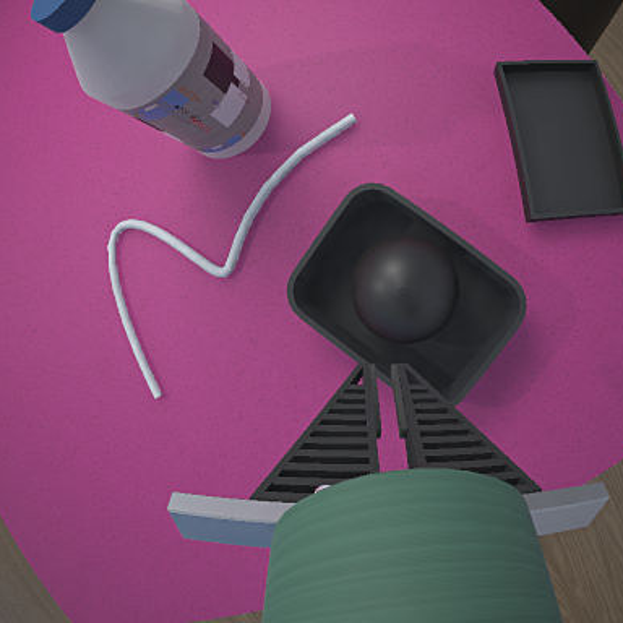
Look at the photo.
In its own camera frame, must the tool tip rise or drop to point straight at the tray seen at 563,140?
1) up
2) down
1) up

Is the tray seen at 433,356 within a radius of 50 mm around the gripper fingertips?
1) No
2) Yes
1) No

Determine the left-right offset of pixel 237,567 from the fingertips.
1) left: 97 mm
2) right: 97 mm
1) left: 97 mm

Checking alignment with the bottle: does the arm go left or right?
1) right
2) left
2) left

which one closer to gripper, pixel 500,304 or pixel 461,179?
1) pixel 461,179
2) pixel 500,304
2) pixel 500,304

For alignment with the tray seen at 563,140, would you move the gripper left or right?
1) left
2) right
2) right

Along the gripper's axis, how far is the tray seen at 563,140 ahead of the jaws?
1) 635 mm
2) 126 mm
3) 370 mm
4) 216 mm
2) 126 mm

